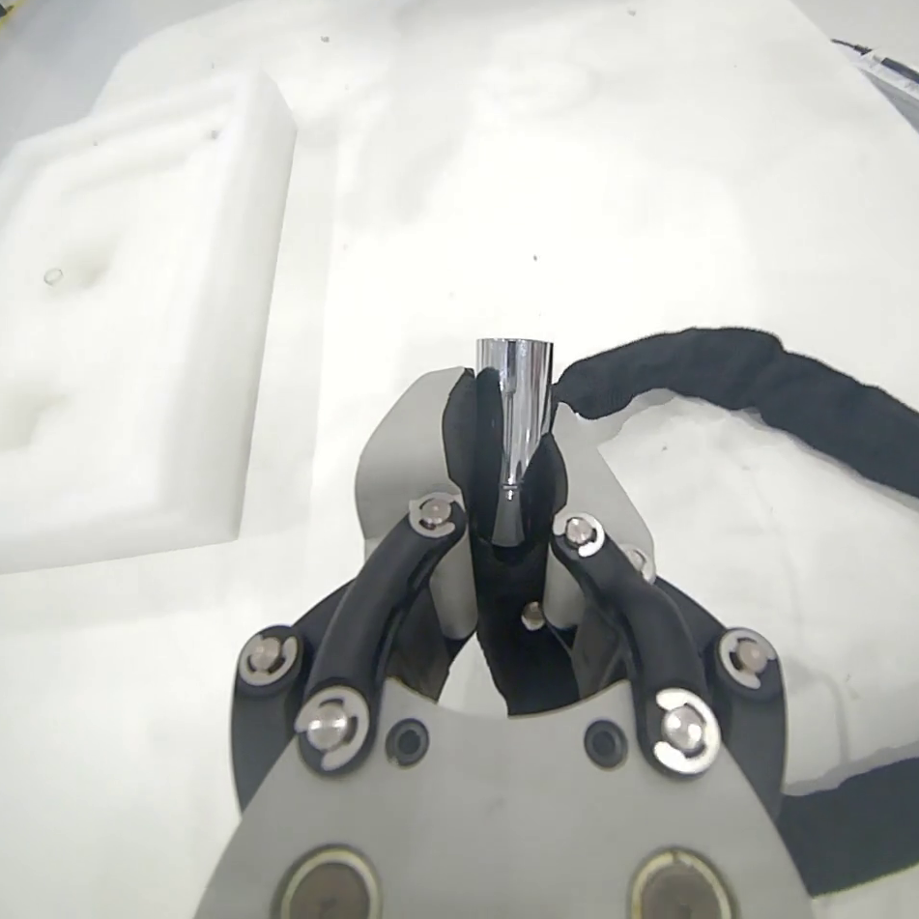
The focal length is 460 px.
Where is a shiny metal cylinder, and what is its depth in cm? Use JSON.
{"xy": [521, 364], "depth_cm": 10.9}
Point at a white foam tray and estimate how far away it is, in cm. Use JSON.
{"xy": [96, 311], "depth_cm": 22.8}
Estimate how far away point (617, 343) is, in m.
0.214
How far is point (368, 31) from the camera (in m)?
0.380
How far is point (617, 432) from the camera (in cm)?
19.5
